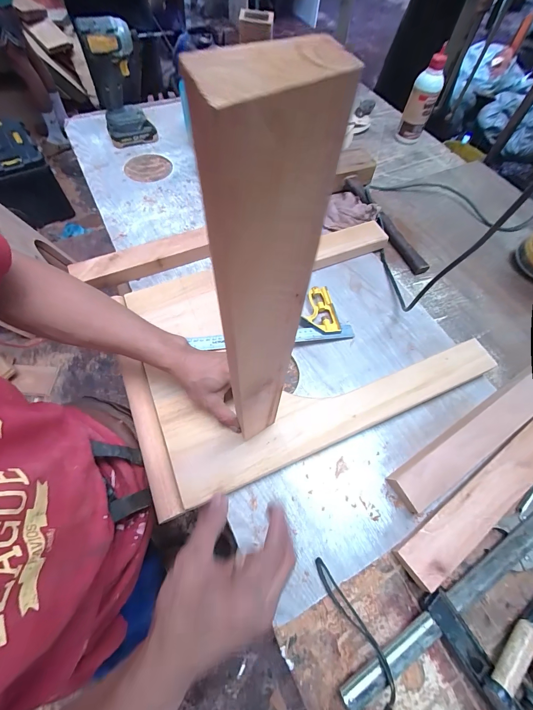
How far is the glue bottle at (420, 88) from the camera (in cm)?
79.9
